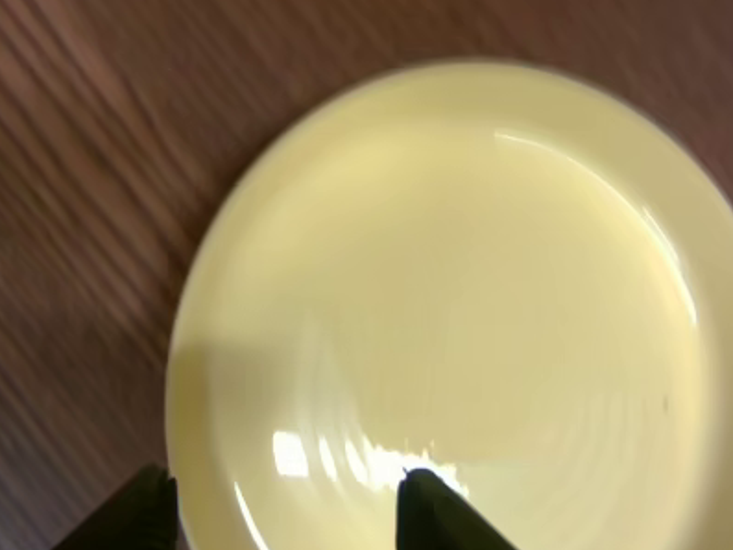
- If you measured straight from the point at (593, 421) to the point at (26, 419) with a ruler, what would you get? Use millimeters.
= 169
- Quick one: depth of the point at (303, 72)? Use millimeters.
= 182
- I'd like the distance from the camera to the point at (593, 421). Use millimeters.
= 201
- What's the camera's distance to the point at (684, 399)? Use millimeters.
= 211
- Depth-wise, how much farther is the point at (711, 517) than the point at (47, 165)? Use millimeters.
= 58
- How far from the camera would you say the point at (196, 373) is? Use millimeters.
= 159
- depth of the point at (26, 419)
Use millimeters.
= 145
